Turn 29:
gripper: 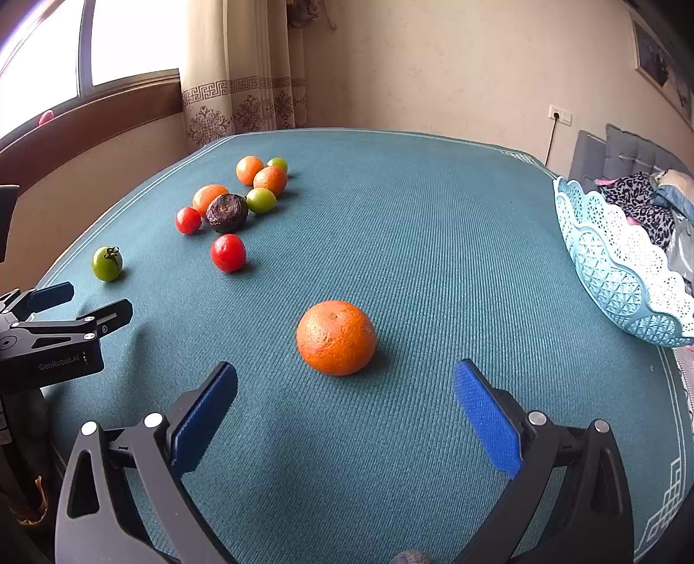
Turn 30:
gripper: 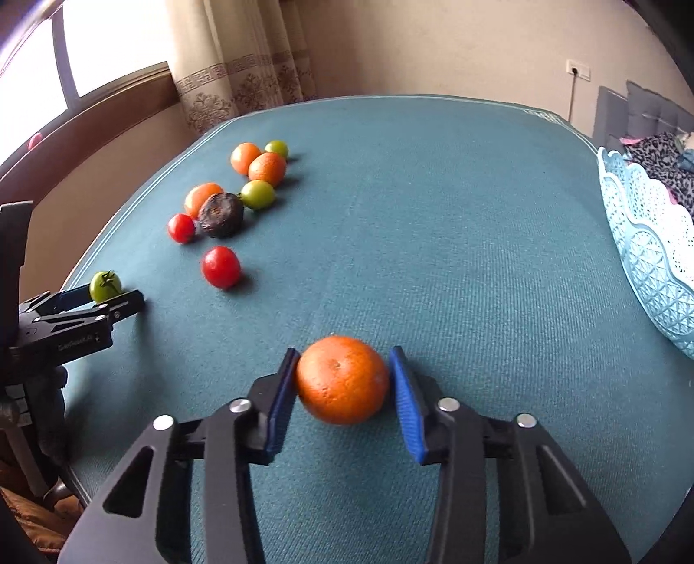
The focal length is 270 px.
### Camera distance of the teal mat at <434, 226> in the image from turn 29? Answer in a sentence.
The camera is separated from the teal mat at <434, 226> in the image from turn 29 by 23.7 centimetres.

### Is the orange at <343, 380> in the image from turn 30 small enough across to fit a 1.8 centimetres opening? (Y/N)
N

